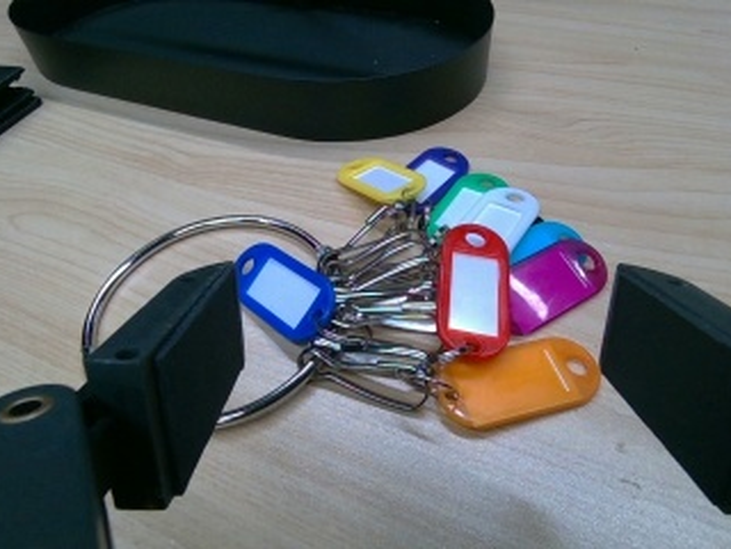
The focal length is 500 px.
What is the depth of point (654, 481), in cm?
12.1
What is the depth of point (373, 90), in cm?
21.2
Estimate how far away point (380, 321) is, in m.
0.149
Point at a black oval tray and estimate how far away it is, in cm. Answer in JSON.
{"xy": [378, 97], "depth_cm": 21.5}
